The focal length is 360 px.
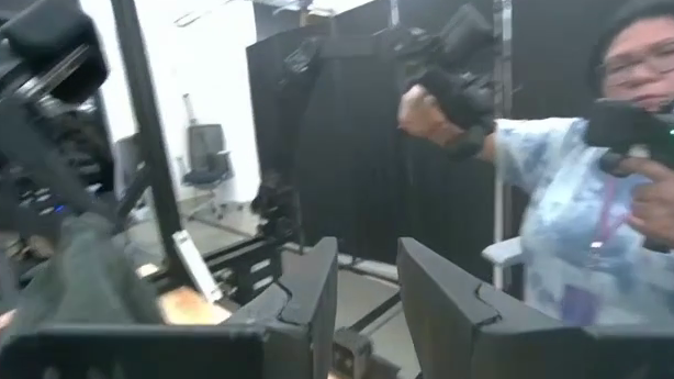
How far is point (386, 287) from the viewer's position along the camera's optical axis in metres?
2.29

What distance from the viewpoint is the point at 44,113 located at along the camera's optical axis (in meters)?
0.19

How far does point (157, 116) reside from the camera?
2.035 feet

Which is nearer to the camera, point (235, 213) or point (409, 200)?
point (409, 200)

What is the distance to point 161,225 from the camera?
0.65 m

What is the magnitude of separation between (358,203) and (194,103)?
9.327 feet

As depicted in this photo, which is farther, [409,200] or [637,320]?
[409,200]

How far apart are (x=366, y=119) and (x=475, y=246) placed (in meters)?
1.03

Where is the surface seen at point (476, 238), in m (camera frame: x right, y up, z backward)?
(0.807, -0.286, -2.041)

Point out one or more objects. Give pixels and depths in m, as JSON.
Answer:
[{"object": "person", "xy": [598, 201], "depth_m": 0.632}]

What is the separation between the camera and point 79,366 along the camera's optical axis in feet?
0.12

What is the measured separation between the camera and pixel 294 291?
0.07m

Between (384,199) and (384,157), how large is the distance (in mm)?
288

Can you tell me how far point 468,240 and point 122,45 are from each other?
1.95 metres

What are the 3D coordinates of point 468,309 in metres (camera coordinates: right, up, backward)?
(0.024, -0.022, -0.063)

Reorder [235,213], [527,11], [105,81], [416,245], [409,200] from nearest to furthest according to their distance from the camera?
1. [416,245]
2. [105,81]
3. [527,11]
4. [409,200]
5. [235,213]

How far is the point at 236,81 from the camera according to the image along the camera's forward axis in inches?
151.92

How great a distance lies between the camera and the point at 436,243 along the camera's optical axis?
2220mm
